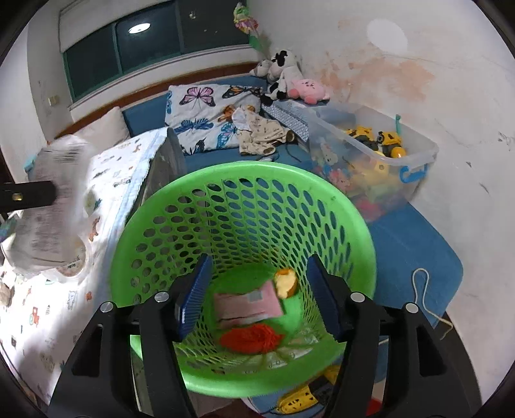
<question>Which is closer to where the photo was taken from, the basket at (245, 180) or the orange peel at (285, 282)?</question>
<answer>basket</answer>
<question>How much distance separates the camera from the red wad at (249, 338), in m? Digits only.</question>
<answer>0.260</answer>
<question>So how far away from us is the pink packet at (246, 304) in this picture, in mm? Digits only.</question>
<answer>318</answer>
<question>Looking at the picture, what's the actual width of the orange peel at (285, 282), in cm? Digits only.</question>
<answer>4.3</answer>
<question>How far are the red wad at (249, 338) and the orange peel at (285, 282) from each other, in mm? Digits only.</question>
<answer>119</answer>
